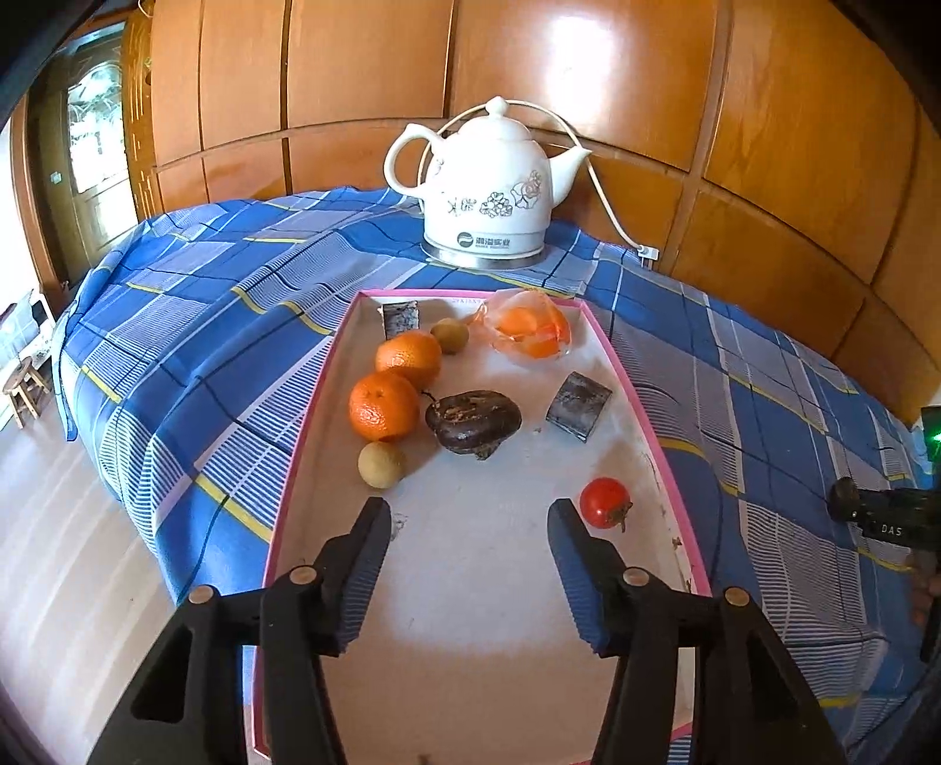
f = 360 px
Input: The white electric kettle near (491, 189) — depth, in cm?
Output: 31.5 cm
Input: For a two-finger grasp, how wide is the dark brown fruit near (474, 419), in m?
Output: 0.049 m
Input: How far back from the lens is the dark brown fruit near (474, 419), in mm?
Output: 180 mm
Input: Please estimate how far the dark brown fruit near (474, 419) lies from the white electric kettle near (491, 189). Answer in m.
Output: 0.264 m
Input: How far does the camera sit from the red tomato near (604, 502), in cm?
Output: 16.1 cm
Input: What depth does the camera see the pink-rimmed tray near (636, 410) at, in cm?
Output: 20.1 cm
